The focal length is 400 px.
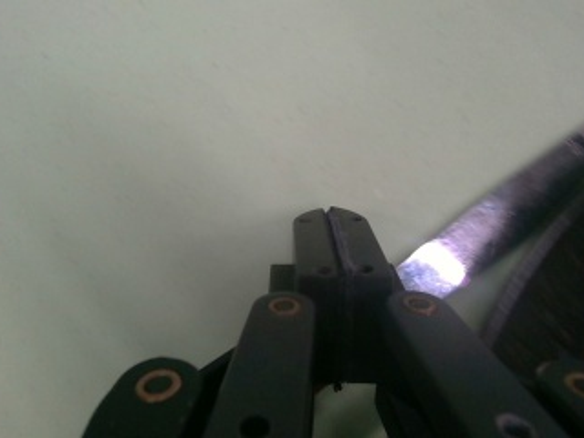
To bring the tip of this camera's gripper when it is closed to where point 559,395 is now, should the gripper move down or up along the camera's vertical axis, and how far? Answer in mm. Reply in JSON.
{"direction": "down", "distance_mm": 17}

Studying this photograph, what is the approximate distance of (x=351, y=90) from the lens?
0.383 feet

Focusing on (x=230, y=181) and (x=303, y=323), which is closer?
(x=303, y=323)

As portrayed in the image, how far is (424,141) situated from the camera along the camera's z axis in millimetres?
113

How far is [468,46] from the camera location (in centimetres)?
11.4

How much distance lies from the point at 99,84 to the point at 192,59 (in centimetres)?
3.1

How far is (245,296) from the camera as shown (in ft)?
0.372

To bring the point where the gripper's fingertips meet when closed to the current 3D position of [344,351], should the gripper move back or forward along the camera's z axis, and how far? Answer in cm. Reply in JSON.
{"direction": "back", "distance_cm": 3.5}

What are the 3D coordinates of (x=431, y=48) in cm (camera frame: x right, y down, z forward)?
(4.1, -5.0, 11.5)

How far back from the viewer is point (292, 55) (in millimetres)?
120

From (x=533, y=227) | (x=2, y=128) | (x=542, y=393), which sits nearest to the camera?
(x=542, y=393)

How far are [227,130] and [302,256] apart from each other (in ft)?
0.187

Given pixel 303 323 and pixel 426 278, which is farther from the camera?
pixel 426 278

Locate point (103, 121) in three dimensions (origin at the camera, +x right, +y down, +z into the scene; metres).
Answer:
(-0.060, -0.031, 0.124)

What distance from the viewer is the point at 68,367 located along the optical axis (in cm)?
11.6

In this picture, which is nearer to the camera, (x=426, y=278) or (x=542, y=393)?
(x=542, y=393)

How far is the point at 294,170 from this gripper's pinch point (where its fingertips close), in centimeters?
2.2

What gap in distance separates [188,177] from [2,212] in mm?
62

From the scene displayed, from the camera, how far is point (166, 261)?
0.383ft

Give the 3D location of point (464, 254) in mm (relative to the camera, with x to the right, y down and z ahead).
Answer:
(47, 10, 108)

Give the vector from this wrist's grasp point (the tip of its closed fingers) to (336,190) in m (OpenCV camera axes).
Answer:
(0.005, -0.015, 0.002)

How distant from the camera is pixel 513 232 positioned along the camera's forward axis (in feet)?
0.352

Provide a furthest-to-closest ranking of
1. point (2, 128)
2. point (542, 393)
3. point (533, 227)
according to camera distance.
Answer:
point (2, 128) > point (533, 227) > point (542, 393)

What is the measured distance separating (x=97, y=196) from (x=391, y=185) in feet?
0.290

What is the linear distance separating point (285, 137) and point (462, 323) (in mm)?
73

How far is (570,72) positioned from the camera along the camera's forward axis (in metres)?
0.110

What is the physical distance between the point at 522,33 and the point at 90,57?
0.132 meters
